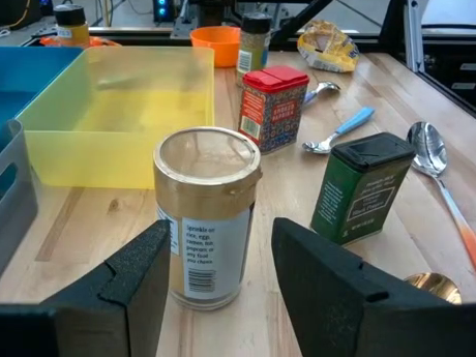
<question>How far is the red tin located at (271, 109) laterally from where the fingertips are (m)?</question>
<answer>Right by 0.073 m</answer>
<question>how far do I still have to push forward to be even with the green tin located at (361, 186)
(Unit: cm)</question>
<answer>12.3 cm</answer>
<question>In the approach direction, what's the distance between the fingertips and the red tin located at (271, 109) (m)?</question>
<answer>0.257 m</answer>
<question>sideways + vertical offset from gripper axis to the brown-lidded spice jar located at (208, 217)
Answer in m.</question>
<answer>Left by 0.001 m, then down by 0.025 m</answer>
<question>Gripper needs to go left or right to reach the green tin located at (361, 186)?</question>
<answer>Right</answer>
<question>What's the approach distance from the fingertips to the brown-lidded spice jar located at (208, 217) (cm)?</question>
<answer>6.0 cm</answer>
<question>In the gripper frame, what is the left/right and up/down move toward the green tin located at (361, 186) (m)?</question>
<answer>Right by 0.110 m, then down by 0.034 m</answer>
